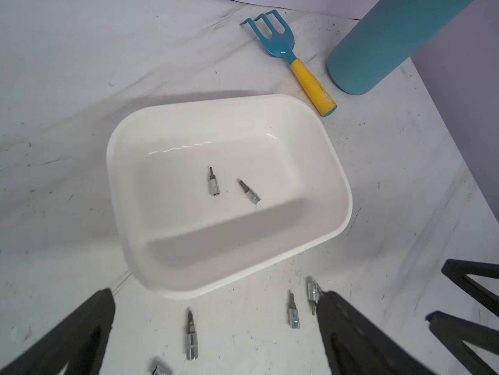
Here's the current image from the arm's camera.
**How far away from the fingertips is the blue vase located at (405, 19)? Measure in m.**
0.410

